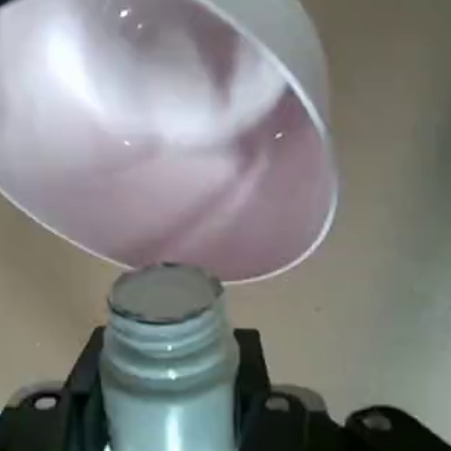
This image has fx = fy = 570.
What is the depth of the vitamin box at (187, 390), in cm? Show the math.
Physical size ≈ 2.8 cm
Endpoints: (101, 390), (235, 390)
Size in the image = 235 - 101 = 134 px
Distance = focal length * physical size / size in the image = 570 * 2.8 / 134 = 11.9 cm
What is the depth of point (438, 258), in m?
0.372
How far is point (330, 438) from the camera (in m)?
0.105
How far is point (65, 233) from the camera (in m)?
0.201
